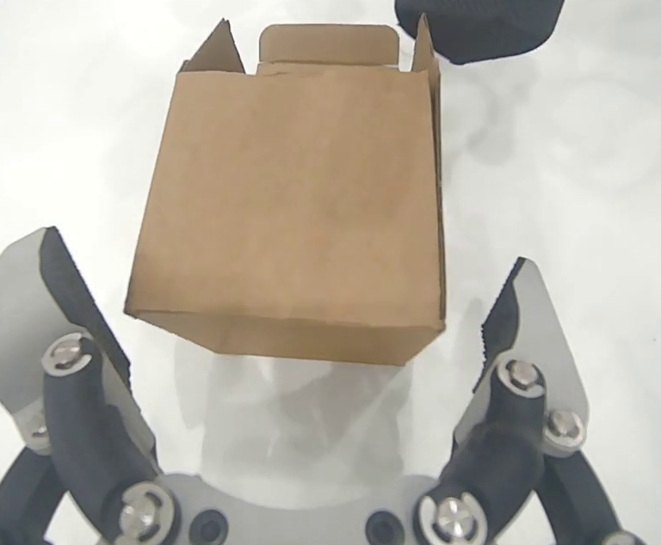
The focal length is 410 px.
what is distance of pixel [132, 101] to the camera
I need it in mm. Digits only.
227
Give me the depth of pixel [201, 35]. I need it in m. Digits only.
0.240
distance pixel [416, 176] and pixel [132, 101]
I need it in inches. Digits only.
7.8
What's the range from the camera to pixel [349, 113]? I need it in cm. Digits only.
11.5
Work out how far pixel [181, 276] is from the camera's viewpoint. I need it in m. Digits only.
0.103
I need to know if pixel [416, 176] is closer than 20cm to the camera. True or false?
True.
